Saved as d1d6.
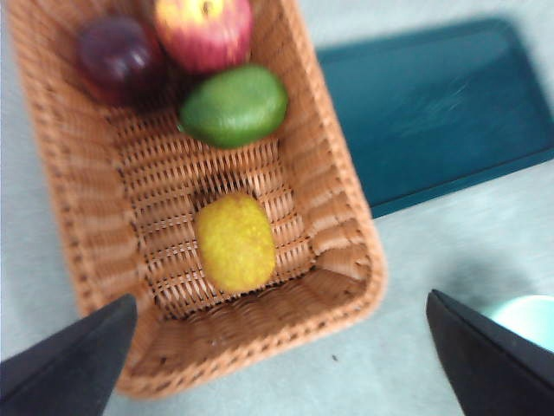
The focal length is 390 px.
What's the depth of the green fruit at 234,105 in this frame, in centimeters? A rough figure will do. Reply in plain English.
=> It's roughly 28 centimeters from the lens.
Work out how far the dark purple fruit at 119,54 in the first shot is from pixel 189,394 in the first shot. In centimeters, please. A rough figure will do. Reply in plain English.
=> Around 25 centimeters, point to point.
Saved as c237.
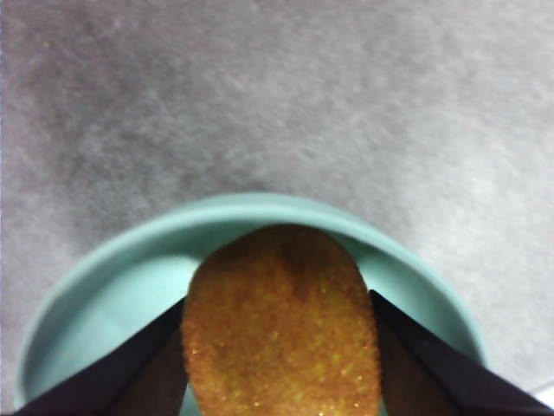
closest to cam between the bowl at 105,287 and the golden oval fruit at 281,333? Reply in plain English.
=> The golden oval fruit, by the look of it.
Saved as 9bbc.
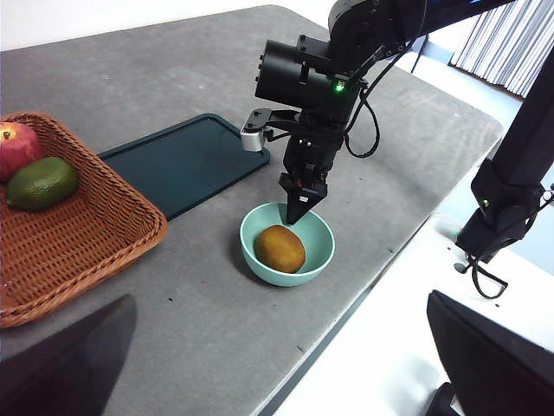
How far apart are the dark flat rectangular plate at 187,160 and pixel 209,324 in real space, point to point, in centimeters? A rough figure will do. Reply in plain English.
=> Straight line: 29 centimeters.
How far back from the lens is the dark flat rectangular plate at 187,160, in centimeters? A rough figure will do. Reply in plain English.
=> Estimated at 63 centimeters.
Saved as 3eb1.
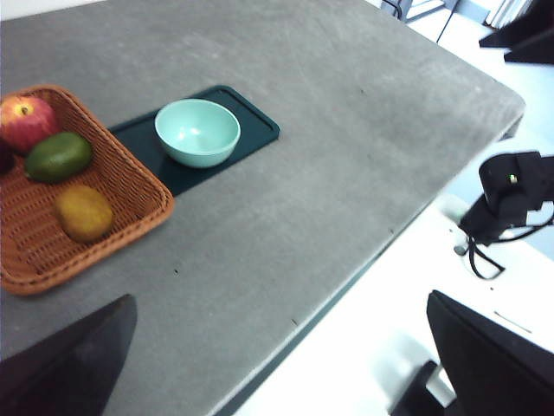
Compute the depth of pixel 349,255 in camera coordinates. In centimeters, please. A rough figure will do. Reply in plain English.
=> 56 centimeters, roughly.
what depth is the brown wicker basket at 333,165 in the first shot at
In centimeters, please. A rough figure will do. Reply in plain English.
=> Somewhere near 28 centimeters.
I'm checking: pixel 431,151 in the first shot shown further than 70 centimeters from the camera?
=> no
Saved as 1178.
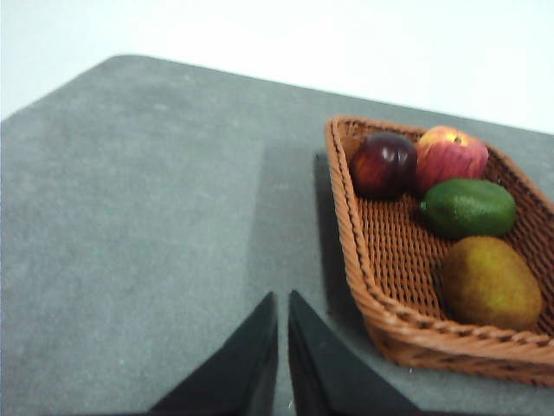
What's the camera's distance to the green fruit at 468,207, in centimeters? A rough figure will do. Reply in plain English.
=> About 33 centimeters from the camera.
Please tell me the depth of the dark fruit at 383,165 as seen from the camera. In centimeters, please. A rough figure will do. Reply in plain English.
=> Roughly 36 centimeters.
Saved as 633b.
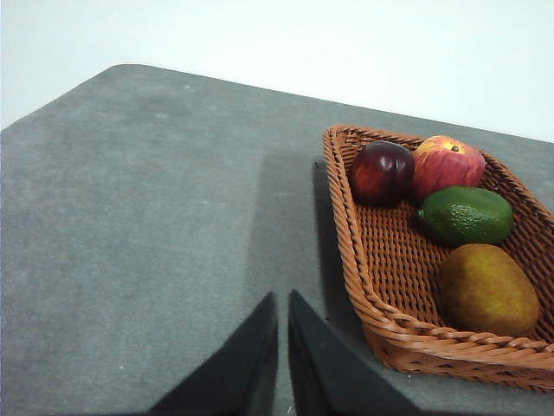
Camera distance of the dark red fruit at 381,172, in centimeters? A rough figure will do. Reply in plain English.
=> The depth is 37 centimeters.
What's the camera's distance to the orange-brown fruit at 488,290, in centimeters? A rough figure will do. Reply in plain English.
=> Estimated at 25 centimeters.
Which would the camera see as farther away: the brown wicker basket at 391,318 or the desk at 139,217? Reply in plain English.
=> The desk is the more distant one.
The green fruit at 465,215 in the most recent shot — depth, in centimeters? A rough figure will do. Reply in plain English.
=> It's roughly 33 centimeters from the lens.
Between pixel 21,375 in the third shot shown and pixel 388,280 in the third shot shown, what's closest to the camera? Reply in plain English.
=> Pixel 21,375 in the third shot shown, it seems.
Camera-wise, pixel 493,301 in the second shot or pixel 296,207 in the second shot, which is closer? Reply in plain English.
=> Pixel 296,207 in the second shot, I think.
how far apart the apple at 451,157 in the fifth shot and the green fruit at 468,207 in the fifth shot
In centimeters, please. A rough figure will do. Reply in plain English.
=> I'd say 6 centimeters.
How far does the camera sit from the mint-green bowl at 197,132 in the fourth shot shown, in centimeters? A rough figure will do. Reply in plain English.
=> Its depth is about 63 centimeters.
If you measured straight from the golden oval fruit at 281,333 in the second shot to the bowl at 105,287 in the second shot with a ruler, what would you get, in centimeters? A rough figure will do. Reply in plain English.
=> It comes to 8 centimeters.
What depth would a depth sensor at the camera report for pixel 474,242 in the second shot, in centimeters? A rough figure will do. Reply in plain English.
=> 15 centimeters or so.
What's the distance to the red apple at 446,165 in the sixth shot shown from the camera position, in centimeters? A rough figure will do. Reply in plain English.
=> It's roughly 37 centimeters from the lens.
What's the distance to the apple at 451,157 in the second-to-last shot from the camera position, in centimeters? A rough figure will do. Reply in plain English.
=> The apple at 451,157 in the second-to-last shot sits about 37 centimeters away.
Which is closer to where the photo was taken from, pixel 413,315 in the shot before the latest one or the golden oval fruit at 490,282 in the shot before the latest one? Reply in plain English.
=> Pixel 413,315 in the shot before the latest one, it seems.
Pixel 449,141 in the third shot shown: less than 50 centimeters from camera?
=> no
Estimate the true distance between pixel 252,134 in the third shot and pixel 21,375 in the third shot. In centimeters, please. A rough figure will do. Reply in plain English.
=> That's roughly 40 centimeters.
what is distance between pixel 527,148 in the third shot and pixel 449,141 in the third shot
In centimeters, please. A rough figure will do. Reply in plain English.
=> Around 39 centimeters.
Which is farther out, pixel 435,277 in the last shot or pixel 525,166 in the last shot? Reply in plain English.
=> Pixel 525,166 in the last shot, I'd say.
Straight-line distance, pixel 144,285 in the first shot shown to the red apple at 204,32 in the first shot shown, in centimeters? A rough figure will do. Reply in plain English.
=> 18 centimeters or so.
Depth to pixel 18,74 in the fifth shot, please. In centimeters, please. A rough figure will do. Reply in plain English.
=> I'd estimate 67 centimeters.
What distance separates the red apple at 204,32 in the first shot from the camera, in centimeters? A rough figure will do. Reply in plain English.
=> 27 centimeters, roughly.
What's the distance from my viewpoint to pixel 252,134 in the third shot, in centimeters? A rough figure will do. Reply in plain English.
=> It's roughly 46 centimeters from the lens.
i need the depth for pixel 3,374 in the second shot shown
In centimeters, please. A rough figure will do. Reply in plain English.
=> Pixel 3,374 in the second shot shown sits about 17 centimeters away.
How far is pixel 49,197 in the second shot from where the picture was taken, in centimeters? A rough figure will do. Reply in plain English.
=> Roughly 14 centimeters.
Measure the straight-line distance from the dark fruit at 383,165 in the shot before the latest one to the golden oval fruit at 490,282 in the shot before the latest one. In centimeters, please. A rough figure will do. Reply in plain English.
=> 15 centimeters
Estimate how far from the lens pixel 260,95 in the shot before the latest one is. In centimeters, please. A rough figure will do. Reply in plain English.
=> 61 centimeters, roughly.
